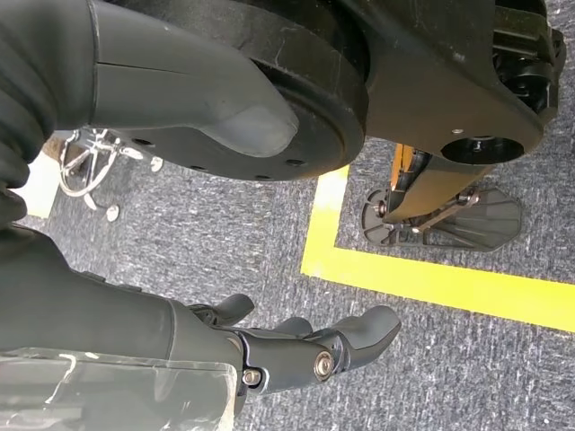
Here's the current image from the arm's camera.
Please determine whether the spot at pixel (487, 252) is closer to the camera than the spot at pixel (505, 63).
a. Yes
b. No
b
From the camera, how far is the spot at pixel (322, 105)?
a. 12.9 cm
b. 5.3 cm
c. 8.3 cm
a
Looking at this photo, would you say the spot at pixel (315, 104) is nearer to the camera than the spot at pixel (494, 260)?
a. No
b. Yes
b
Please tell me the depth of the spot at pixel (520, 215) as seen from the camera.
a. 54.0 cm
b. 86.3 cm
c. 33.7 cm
a
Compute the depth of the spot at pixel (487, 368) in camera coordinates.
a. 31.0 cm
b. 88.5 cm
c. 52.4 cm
c
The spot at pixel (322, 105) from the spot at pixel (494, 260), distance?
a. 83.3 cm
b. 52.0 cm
b
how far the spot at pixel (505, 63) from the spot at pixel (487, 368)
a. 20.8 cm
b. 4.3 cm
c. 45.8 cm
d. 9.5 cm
c
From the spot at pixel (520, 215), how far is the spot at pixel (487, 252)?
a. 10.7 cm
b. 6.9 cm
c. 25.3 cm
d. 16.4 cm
b
